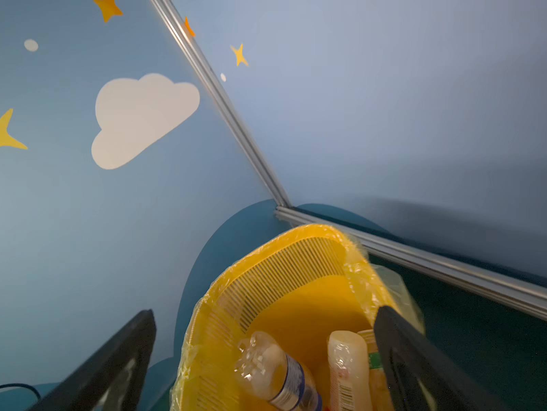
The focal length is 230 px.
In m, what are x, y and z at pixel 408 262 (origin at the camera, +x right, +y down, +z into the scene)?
(0.263, 0.102, 0.485)

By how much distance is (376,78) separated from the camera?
0.326m

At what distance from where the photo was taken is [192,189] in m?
0.643

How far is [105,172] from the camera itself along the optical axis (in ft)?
1.714

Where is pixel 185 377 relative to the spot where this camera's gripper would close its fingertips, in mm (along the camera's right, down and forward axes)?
(-94, 138, 173)

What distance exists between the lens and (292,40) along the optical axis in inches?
14.43

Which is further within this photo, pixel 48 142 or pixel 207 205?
pixel 207 205

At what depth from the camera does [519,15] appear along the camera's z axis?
0.675 ft

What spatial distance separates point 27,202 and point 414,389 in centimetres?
68.3

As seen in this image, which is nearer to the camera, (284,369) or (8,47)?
(284,369)

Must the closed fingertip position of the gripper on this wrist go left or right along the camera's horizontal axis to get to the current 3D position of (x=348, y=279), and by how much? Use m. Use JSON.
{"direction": "right", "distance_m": 0.090}

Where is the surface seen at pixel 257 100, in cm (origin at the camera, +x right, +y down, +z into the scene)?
(-4.0, -24.0, 54.1)

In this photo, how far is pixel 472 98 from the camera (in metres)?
0.272

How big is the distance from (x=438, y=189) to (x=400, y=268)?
0.768 ft

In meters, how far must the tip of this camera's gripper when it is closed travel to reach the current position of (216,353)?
0.275

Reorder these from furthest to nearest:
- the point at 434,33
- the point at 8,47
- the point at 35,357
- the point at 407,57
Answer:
1. the point at 35,357
2. the point at 8,47
3. the point at 407,57
4. the point at 434,33

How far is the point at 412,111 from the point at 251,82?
334 mm

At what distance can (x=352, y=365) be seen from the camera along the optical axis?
0.345 m

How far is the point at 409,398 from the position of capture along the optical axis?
0.086 m

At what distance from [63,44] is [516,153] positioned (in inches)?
31.27

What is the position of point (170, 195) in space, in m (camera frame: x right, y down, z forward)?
(-0.284, -0.028, 0.612)

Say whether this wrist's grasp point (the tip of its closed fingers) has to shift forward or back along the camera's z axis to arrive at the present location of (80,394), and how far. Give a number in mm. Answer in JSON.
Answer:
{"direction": "back", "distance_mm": 39}

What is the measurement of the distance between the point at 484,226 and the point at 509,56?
244 mm

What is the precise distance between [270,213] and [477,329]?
0.542 m

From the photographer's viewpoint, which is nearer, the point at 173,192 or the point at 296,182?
the point at 173,192

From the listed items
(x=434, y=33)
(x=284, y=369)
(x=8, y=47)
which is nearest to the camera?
(x=434, y=33)

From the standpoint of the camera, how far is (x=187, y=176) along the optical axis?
2.064ft
